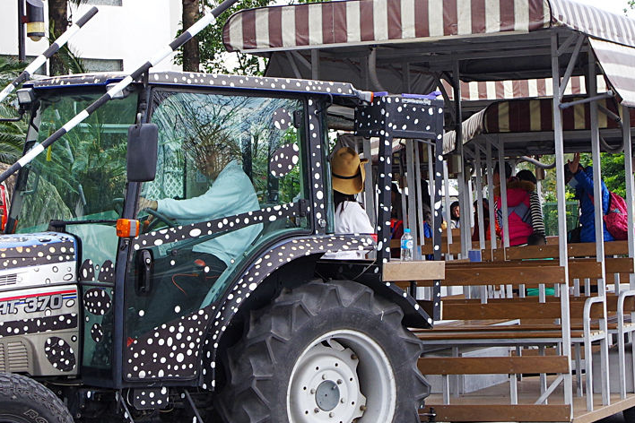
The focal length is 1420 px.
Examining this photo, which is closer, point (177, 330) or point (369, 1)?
point (177, 330)

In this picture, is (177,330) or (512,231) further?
(512,231)

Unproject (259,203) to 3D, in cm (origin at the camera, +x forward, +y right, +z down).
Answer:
(796, -32, -4)

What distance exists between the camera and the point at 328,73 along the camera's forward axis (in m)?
11.1

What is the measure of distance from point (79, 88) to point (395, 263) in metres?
2.14

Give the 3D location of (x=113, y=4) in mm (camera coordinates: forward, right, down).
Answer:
(31237, -4520, -4580)

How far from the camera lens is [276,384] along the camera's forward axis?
7572 millimetres

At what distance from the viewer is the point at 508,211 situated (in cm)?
1490

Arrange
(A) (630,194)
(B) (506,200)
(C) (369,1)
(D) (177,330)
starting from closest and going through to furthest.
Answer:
(D) (177,330), (C) (369,1), (A) (630,194), (B) (506,200)

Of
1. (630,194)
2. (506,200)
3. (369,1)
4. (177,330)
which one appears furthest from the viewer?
(506,200)

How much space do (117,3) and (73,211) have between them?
79.2 ft

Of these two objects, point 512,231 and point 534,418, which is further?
point 512,231

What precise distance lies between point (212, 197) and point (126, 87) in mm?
773

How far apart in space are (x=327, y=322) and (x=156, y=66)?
5.52 ft

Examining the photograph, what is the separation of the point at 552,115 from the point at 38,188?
6082mm

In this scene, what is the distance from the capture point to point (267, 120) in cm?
804

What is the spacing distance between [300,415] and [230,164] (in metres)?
1.42

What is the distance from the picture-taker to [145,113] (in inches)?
297

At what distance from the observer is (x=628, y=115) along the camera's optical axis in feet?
36.4

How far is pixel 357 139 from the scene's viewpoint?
8.82m

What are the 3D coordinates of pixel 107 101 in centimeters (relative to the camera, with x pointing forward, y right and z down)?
(759, -113, -59)

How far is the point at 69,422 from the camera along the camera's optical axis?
698 centimetres

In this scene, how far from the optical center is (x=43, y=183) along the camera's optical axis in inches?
314
